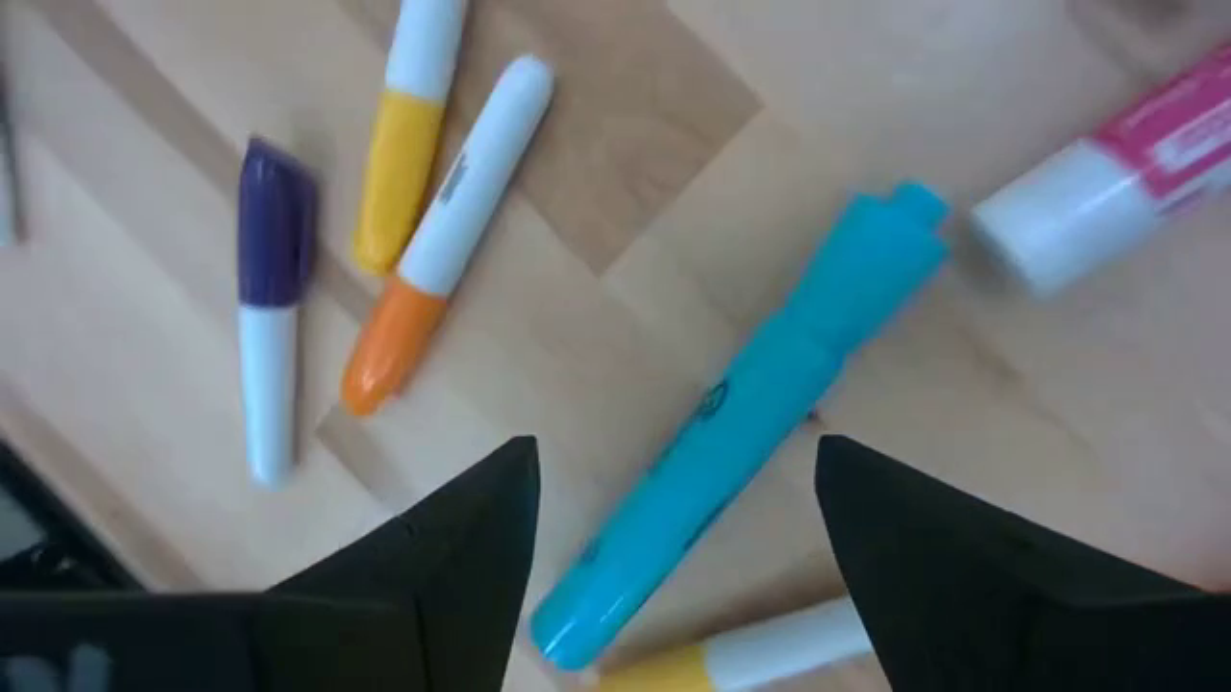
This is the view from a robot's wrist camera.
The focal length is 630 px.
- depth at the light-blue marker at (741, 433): 11.4 cm.
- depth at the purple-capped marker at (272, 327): 14.8 cm.
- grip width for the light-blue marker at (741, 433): 1.6 cm.
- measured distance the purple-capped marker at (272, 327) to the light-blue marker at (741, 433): 11.2 cm.
